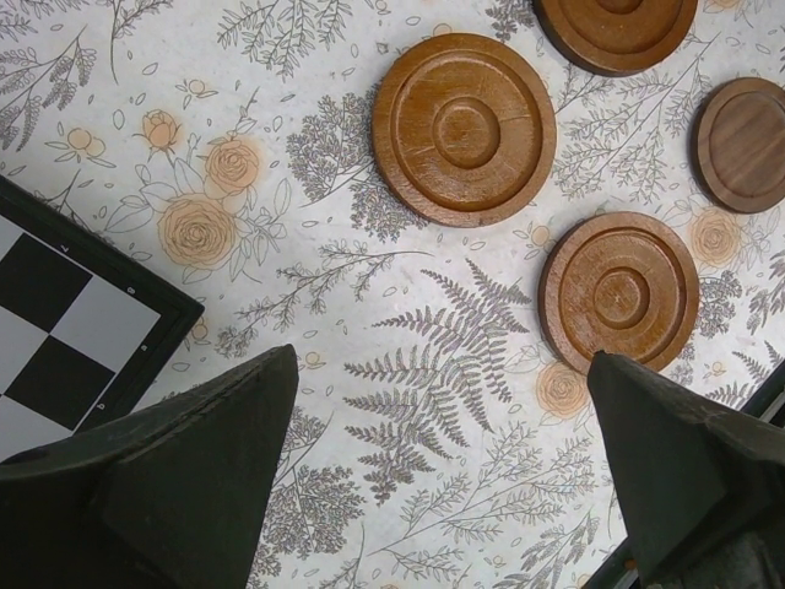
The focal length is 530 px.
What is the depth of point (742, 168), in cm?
35.2
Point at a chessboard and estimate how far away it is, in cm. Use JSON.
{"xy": [61, 325], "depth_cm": 25.4}
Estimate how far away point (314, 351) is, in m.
0.30
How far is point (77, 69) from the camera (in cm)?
26.4
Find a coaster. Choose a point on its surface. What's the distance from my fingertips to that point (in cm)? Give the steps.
Where the fingertips would meet: pixel (445, 366), depth ≈ 14.9 cm
Coaster: pixel (463, 131), depth ≈ 30.7 cm
Ahead = object depth - fingertip depth = 30.7 - 14.9 = 15.8 cm
Right of the fingertips ≈ 0.8 cm
Down from the fingertips ≈ -11.7 cm
Straight-line distance = √(ahead² + right² + down²) = √(15.8² + 0.8² + (-11.7)²) = 19.7 cm
